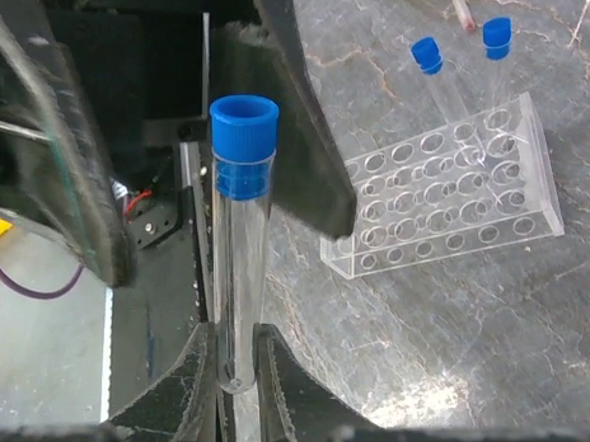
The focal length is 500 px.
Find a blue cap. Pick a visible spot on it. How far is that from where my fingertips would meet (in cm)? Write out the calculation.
Where the fingertips would meet: pixel (240, 337), depth ≈ 14.9 cm
Blue cap: pixel (242, 120), depth ≈ 9.2 cm
Forward = object depth - fingertip depth = 9.2 - 14.9 = -5.7 cm
Right of the fingertips ≈ 0.1 cm
Down from the fingertips ≈ -4.8 cm
Total distance = √(forward² + right² + down²) = √((-5.7)² + 0.1² + (-4.8)²) = 7.5 cm
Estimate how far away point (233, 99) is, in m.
0.097
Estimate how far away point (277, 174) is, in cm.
14.5
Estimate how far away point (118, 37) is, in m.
0.154
